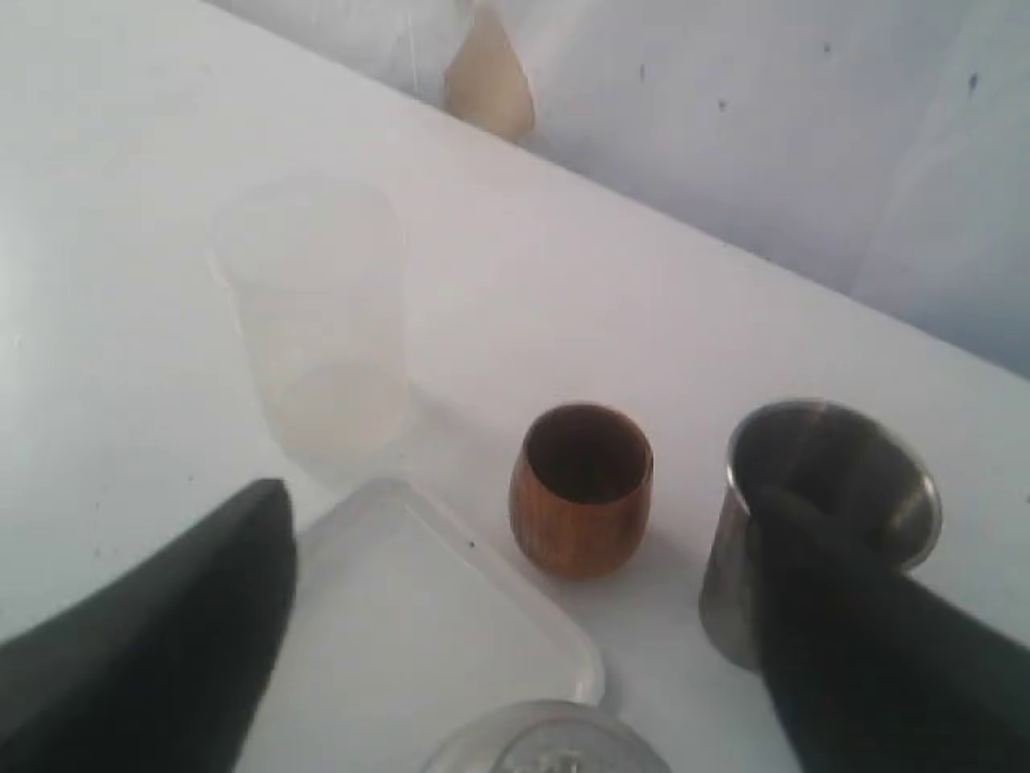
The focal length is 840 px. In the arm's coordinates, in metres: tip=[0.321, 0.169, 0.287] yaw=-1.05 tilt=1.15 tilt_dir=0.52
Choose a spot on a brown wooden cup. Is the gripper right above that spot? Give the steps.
Brown wooden cup: at (585, 467)
Where the gripper would land: below the image
Offset right in the image ≈ 0.027 m
Offset up in the image ≈ 0.210 m
Image right, in the arm's axes = (cos(yaw), sin(yaw)) = (cos(-1.05), sin(-1.05)) = (0.498, -0.867)
Image up, in the arm's axes = (-sin(yaw), cos(yaw)) = (0.867, 0.498)
Move = offset right × image right + offset up × image up = 0.027 × (0.498, -0.867) + 0.210 × (0.867, 0.498) = (0.196, 0.081) m
New position = tip + move = (0.321, 0.169) + (0.196, 0.081) = (0.517, 0.250) m
Distance to move = √(0.196² + 0.081²) = 0.212 m
Lined up (within 0.02 m)? 0.212 ≥ 0.02, so no
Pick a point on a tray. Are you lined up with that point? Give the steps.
Tray: at (416, 635)
Where the gripper would land: below the image
Offset right in the image ≈ -0.057 m
Offset up in the image ≈ 0.132 m
Image right, in the arm's axes = (cos(yaw), sin(yaw)) = (cos(-1.05), sin(-1.05)) = (0.498, -0.867)
Image up, in the arm's axes = (-sin(yaw), cos(yaw)) = (0.867, 0.498)
Move = offset right × image right + offset up × image up = -0.057 × (0.498, -0.867) + 0.132 × (0.867, 0.498) = (0.086, 0.115) m
New position = tip + move = (0.321, 0.169) + (0.086, 0.115) = (0.407, 0.284) m
Distance to move = √(0.086² + 0.115²) = 0.144 m
Lined up (within 0.02 m)? 0.144 ≥ 0.02, so no
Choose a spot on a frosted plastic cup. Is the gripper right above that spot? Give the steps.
Frosted plastic cup: at (309, 248)
Where the gripper would land: below the image
Offset right in the image ≈ -0.127 m
Offset up in the image ≈ 0.303 m
Image right, in the arm's axes = (cos(yaw), sin(yaw)) = (cos(-1.05), sin(-1.05)) = (0.498, -0.867)
Image up, in the arm's axes = (-sin(yaw), cos(yaw)) = (0.867, 0.498)
Move = offset right × image right + offset up × image up = -0.127 × (0.498, -0.867) + 0.303 × (0.867, 0.498) = (0.199, 0.261) m
New position = tip + move = (0.321, 0.169) + (0.199, 0.261) = (0.520, 0.430) m
Distance to move = √(0.199² + 0.261²) = 0.328 m
Lined up (within 0.02 m)? 0.328 ≥ 0.02, so no
